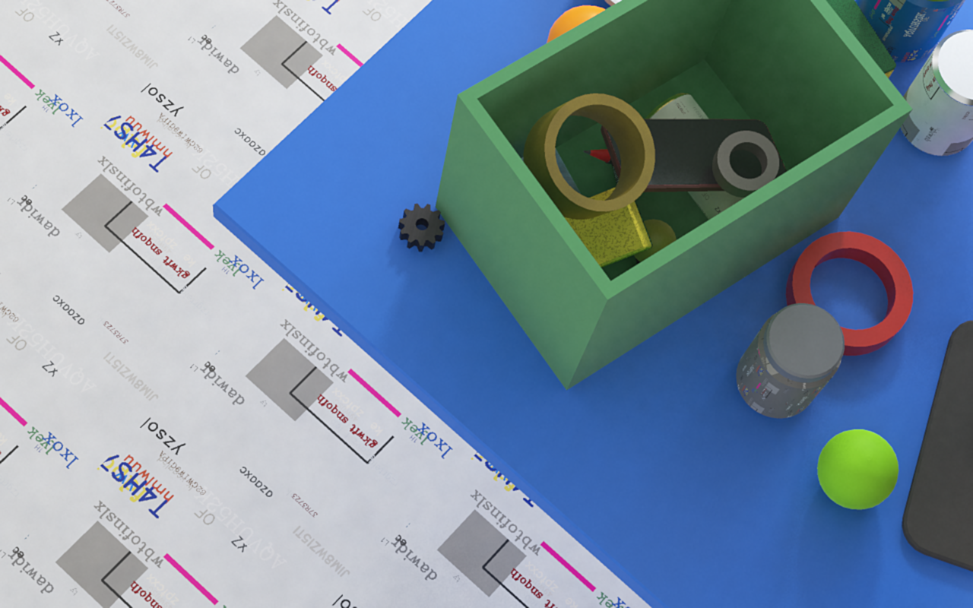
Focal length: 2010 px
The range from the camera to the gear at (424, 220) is 5.7 feet.
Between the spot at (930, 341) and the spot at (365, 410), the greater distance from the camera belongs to the spot at (365, 410).
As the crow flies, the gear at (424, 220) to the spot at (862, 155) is 1.2 feet.
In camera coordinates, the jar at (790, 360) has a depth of 5.3 feet.
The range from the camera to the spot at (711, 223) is 5.0 feet.
